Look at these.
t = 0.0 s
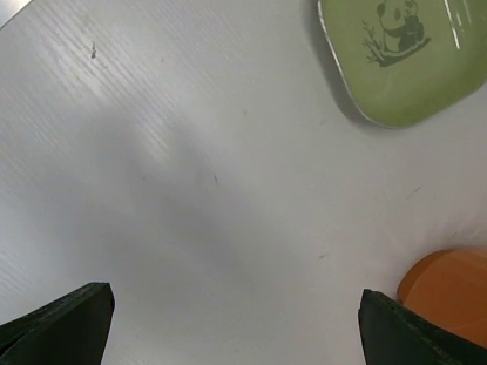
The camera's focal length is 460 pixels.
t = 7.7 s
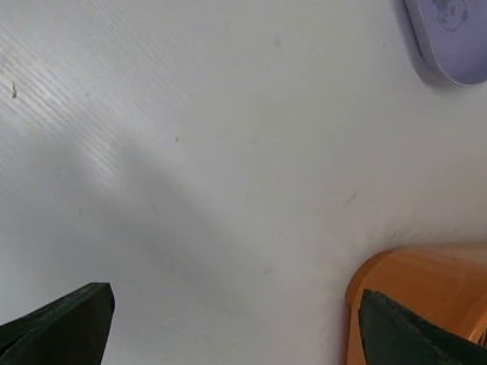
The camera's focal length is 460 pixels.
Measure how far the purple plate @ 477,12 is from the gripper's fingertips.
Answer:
about 42.7 cm
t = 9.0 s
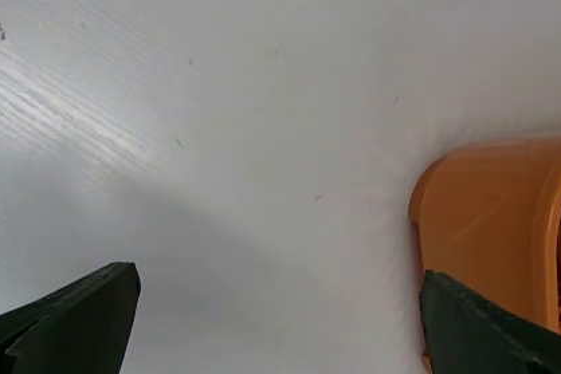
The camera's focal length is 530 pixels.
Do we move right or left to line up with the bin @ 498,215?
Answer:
right
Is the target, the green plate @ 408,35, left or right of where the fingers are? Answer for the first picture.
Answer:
right
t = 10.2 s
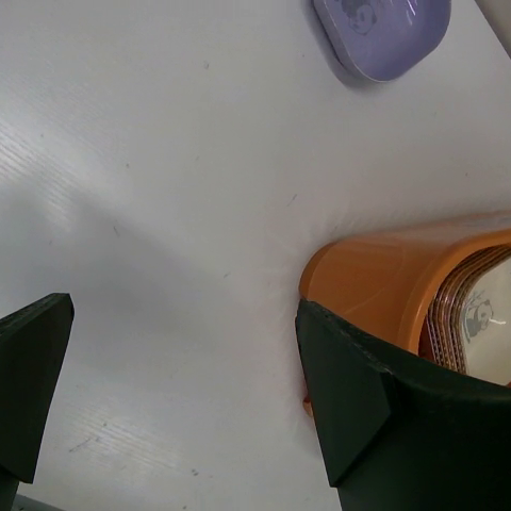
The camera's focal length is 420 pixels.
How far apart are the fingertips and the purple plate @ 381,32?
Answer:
about 42.1 cm
